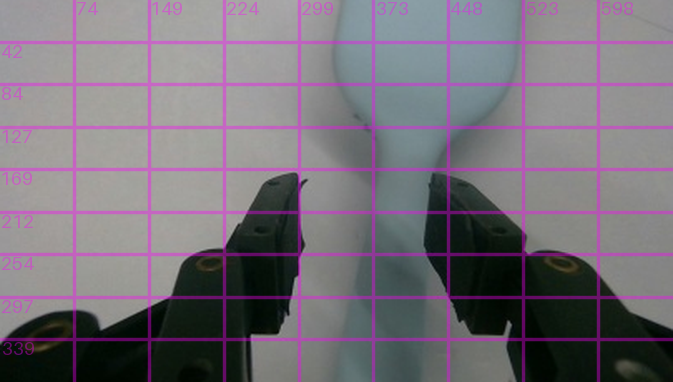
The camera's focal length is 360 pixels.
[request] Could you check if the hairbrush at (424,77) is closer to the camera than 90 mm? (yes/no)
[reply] No
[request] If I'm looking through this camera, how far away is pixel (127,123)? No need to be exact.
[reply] 183 mm
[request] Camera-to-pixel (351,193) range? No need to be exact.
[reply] 160 mm
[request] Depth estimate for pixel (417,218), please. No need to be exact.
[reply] 116 mm
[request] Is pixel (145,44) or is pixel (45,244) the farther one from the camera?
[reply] Pixel (145,44)
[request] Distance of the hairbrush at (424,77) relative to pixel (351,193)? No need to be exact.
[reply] 57 mm
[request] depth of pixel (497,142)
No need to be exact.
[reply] 160 mm
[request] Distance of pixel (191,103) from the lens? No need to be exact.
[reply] 182 mm
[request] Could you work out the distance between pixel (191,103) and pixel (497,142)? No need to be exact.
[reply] 148 mm
